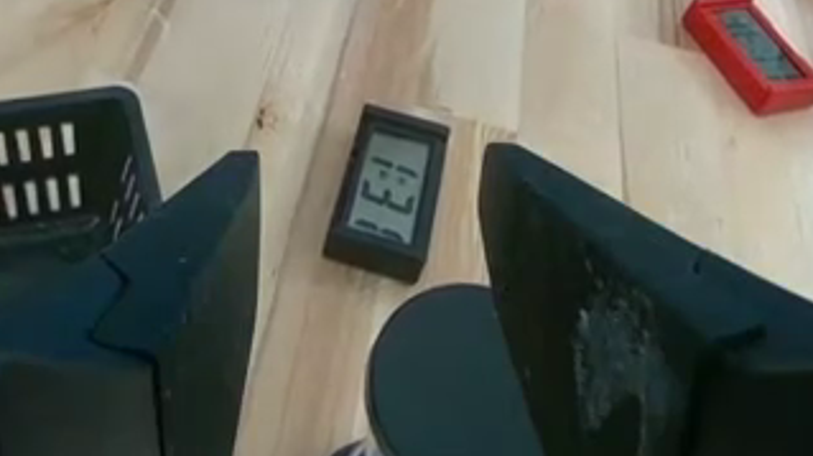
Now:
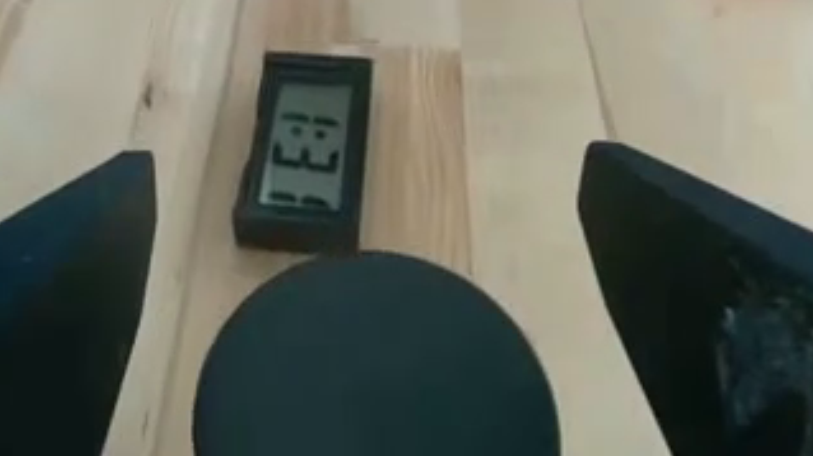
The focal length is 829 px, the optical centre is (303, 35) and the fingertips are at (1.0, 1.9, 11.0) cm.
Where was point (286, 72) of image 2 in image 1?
[379, 124]
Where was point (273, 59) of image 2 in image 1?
[370, 111]
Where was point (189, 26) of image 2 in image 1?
[299, 65]
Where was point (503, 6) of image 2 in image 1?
[557, 102]
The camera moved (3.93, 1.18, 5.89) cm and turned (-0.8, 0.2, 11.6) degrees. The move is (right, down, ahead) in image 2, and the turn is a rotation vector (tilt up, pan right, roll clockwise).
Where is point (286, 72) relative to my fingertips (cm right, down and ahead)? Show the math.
In image 1: (379, 124)
Lens distortion: small
Corrected for the turn = (379, 124) rotated by (0.8, -0.2, -11.6) degrees = (391, 96)
Shift in x = 391 - 286 = 105 px
Pixels from centre = 391 - 303 = 88 px
Depth = (focal length * move right - pixels from centre * move ahead) / shift = (829 * 3.93 - 88 * 5.89) / 105 = (3257.97 - 518.32) / 105 = 2739.65 / 105 = 26.1 cm
Right of the camera = (x - centre x) * depth / focal length = (286 - 303) * 26.1 / 829 = -0.5 cm
Down from the camera = (y - centre y) * depth / focal length = (72 - 35) * 26.1 / 829 = 1.2 cm
From the fingertips = (right, down, depth) - fingertips = (-0.5, 1.2, 26.1) - (1.0, 1.9, 11.0) = (-1.5, -0.7, 15.1) cm
Between the fingers? no
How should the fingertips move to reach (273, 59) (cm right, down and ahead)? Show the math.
In image 1: (370, 111)
Lens distortion: small
Corrected for the turn = (370, 111) rotated by (0.8, -0.2, -11.6) degrees = (380, 85)
Shift in x = 380 - 273 = 107 px
Pixels from centre = 380 - 303 = 77 px
Depth = (focal length * move right - pixels from centre * move ahead) / shift = (829 * 3.93 - 77 * 5.89) / 107 = (3257.97 - 453.53) / 107 = 2804.44 / 107 = 26.2 cm
Right of the camera = (x - centre x) * depth / focal length = (273 - 303) * 26.2 / 829 = -0.9 cm
Down from the camera = (y - centre y) * depth / focal length = (59 - 35) * 26.2 / 829 = 0.8 cm
From the fingertips = (right, down, depth) - fingertips = (-0.9, 0.8, 26.2) - (1.0, 1.9, 11.0) = (-1.9, -1.1, 15.2) cm
Between the fingers? no
